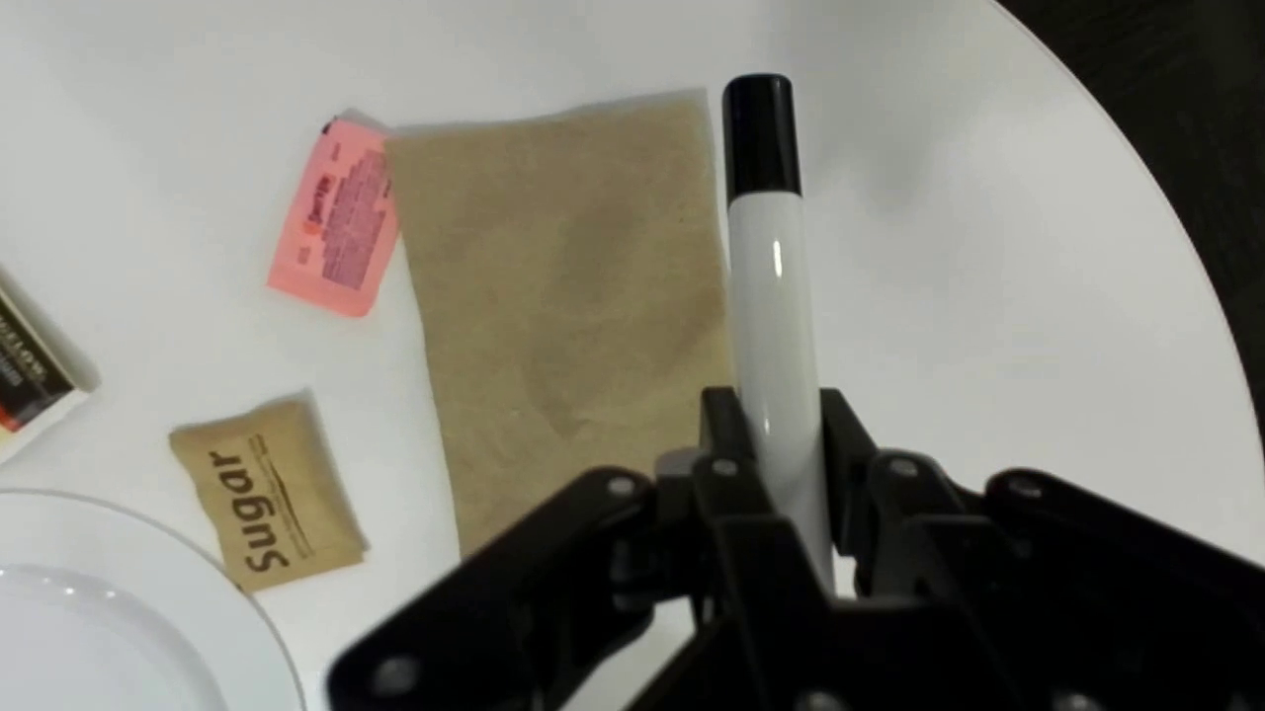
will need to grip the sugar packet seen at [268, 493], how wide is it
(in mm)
About 46 millimeters

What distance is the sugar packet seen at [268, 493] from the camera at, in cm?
About 25.2 centimeters

